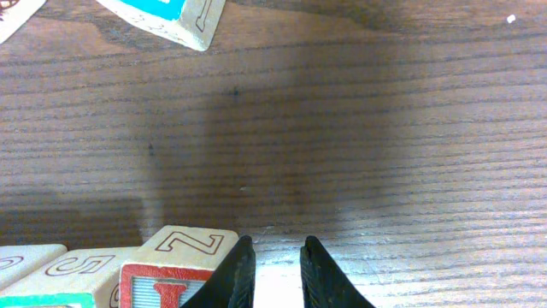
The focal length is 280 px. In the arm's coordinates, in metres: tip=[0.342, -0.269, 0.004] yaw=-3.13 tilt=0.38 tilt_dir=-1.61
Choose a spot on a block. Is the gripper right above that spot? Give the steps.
Block: at (172, 265)
Going straight down, the gripper lands at: (272, 239)
Offset right in the picture ~ -0.029 m
Offset up in the picture ~ 0.002 m
Picture right, in the arm's axes = (cos(yaw), sin(yaw)) = (cos(-3.13), sin(-3.13)) = (-1.000, -0.012)
Picture up, in the arm's axes = (-sin(yaw), cos(yaw)) = (0.012, -1.000)
Move = offset right * picture right + offset up * picture up = -0.029 * (-1.000, -0.012) + 0.002 * (0.012, -1.000) = (0.029, -0.002) m
New position = tip + move = (0.342, -0.269) + (0.029, -0.002) = (0.371, -0.271) m
Distance to move = sqrt(0.029**2 + (-0.002)**2) = 0.029 m
Lined up (within 0.02 m)? 0.029 >= 0.02, so no
